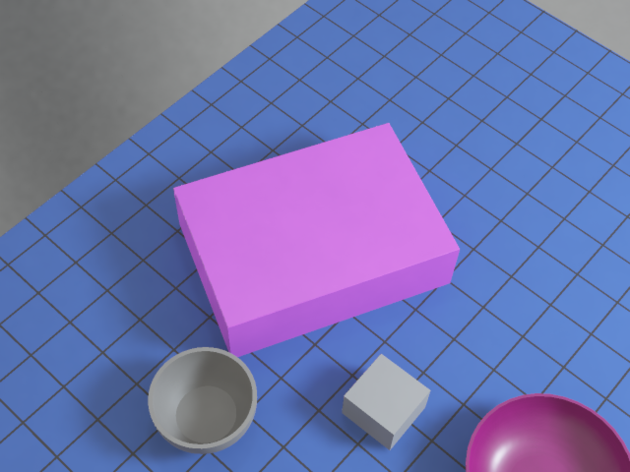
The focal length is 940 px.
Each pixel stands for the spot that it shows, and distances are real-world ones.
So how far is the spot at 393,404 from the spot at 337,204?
226 mm
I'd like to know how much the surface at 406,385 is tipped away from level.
0 deg
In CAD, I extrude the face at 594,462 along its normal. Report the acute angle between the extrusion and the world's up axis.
36 deg
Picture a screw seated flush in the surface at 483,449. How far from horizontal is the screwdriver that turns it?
45 deg
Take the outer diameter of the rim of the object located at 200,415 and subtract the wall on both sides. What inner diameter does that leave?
98 mm
